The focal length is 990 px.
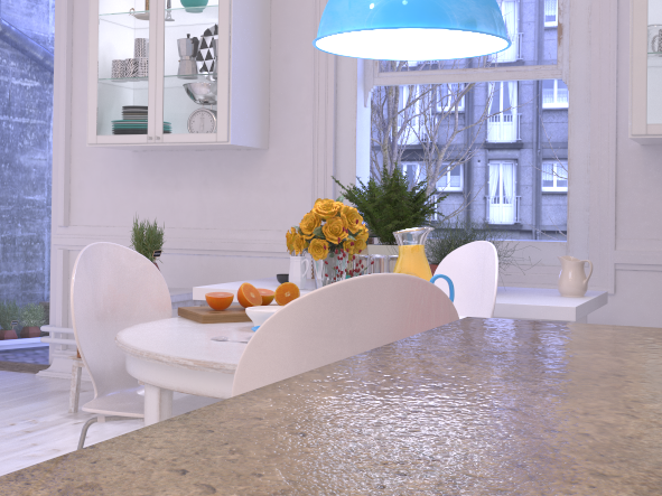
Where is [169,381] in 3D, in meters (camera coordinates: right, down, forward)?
(-0.34, 0.28, 2.13)

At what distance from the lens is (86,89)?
5.41 metres

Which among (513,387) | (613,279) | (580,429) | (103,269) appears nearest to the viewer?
(580,429)

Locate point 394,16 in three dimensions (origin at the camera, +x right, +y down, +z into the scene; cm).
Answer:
(17, -60, 256)

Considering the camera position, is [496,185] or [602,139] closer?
[602,139]

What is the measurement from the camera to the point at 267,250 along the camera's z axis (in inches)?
196

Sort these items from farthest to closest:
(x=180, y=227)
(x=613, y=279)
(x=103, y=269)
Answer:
(x=180, y=227) > (x=613, y=279) > (x=103, y=269)

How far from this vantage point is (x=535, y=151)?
7771 mm

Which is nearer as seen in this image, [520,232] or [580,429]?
[580,429]

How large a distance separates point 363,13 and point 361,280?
1269 millimetres

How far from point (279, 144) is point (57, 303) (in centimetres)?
160

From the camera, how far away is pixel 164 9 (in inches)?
186

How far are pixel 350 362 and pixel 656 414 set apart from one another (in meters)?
0.22

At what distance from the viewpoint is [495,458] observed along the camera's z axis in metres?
0.41

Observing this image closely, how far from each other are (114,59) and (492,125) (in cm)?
385

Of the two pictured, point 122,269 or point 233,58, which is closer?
point 122,269

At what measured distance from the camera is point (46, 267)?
6494 mm

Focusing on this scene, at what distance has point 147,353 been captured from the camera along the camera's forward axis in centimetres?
215

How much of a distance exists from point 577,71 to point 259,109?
1.53 meters

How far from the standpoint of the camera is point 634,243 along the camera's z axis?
4.27 m

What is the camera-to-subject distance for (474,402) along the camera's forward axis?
0.52m

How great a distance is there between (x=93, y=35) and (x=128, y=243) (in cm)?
111

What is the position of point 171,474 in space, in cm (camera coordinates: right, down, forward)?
(-6, 8, 38)
